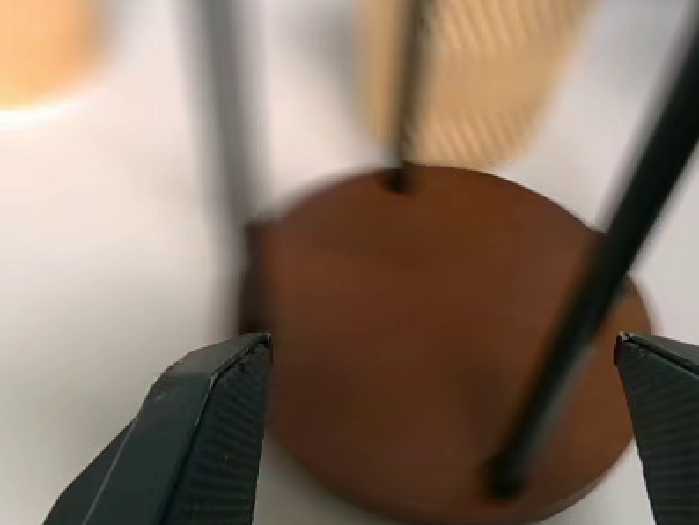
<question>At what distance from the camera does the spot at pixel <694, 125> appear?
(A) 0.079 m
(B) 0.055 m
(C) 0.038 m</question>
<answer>A</answer>
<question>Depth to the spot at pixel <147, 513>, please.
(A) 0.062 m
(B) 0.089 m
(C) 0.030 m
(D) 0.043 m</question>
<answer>A</answer>
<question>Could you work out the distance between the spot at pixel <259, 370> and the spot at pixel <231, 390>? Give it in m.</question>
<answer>0.016 m</answer>
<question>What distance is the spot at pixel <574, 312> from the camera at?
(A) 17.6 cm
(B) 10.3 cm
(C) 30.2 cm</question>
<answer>B</answer>
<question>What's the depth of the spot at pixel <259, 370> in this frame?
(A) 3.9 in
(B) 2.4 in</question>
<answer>A</answer>
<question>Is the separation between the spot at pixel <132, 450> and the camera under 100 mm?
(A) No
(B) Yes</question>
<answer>B</answer>
